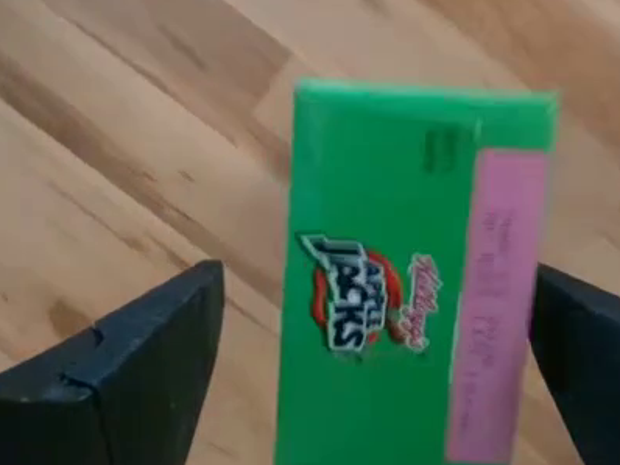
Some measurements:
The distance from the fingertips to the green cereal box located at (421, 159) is 39 millimeters.
